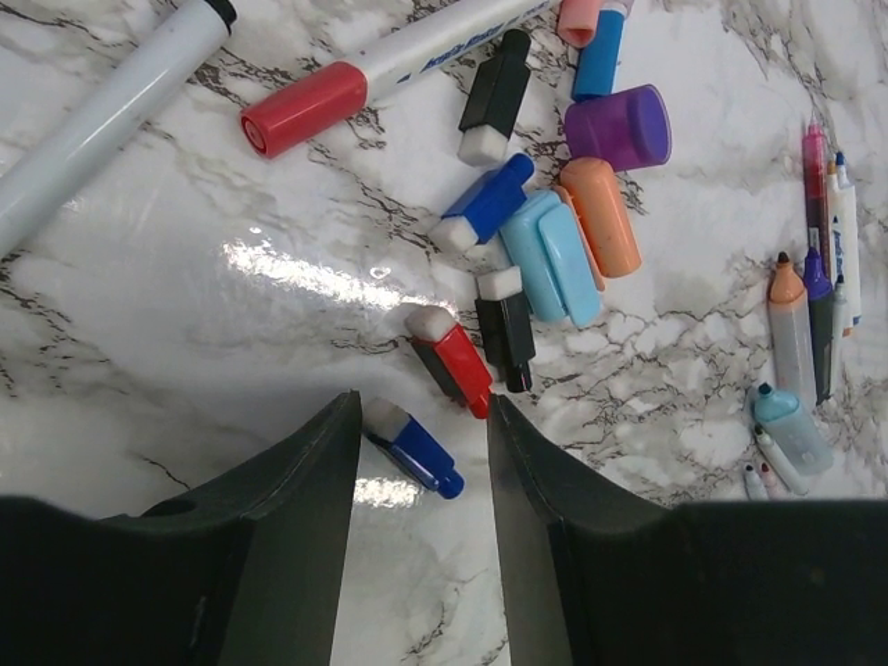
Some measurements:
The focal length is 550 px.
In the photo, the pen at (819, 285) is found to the right of the gripper.
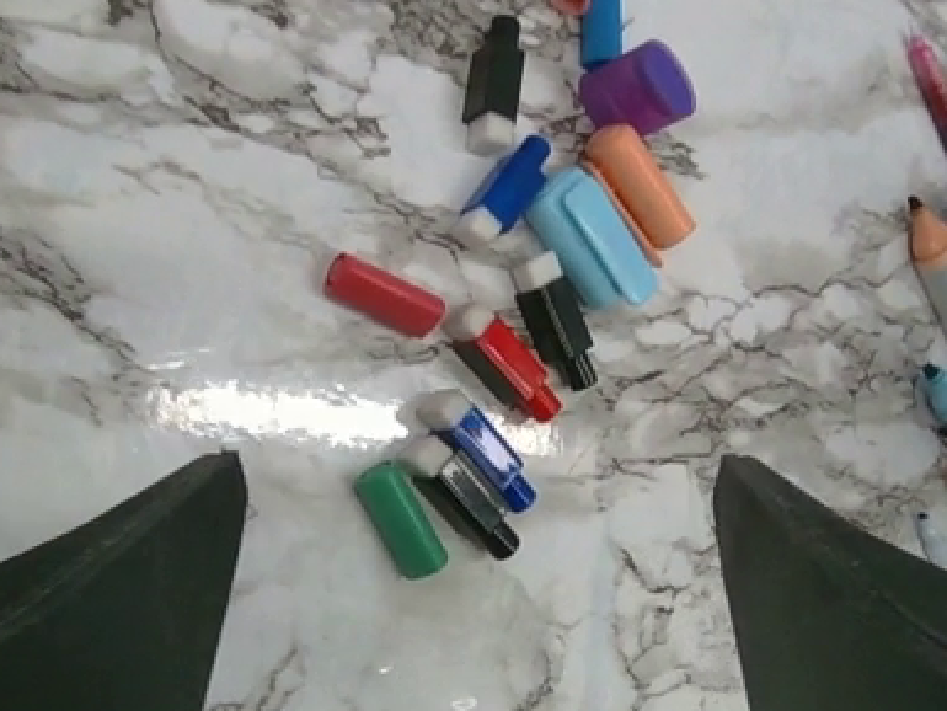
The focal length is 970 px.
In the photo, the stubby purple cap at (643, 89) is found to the right of the gripper.
